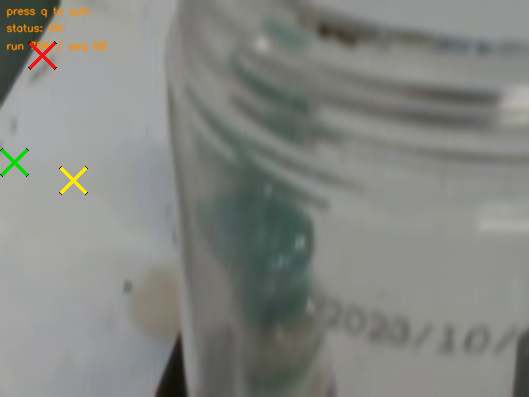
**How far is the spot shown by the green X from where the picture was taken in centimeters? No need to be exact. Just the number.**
50

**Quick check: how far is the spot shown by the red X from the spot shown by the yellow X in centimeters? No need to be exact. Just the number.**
9

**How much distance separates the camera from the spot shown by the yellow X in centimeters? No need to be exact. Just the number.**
49

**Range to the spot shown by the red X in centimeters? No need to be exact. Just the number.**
55

